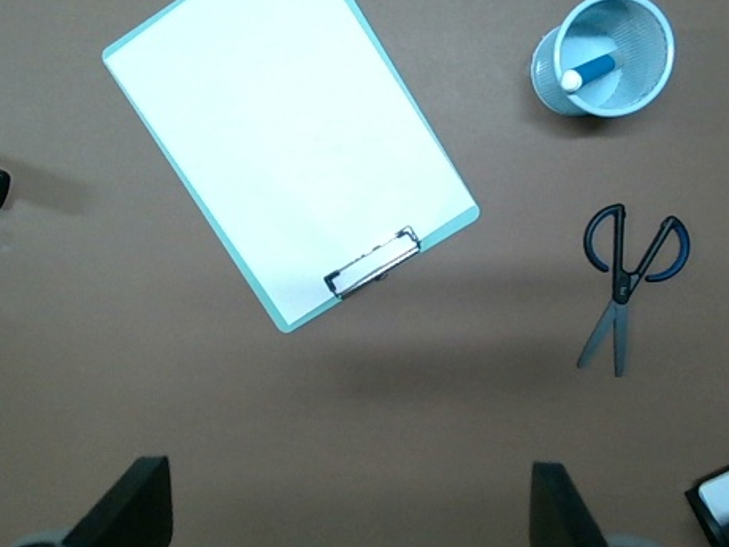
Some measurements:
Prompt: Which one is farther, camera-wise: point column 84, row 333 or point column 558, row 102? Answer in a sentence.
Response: Point column 84, row 333 lies farther out.

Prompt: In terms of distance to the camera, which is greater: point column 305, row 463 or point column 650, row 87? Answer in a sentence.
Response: Point column 305, row 463 is further away.

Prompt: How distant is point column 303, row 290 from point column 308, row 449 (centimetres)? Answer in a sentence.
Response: It comes to 16.1 centimeters.

